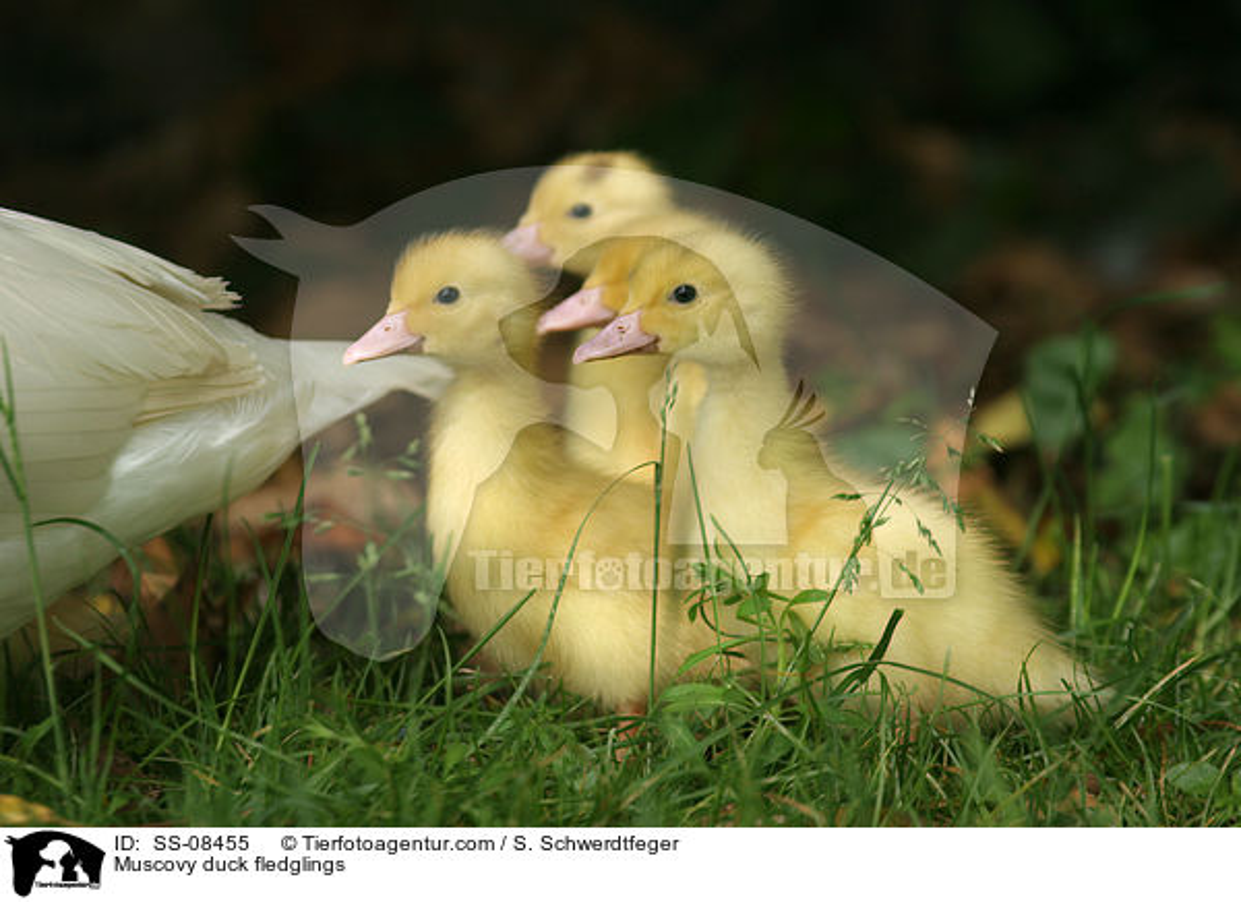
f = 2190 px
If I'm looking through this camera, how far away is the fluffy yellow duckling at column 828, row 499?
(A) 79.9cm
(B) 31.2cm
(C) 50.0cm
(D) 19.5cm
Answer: C
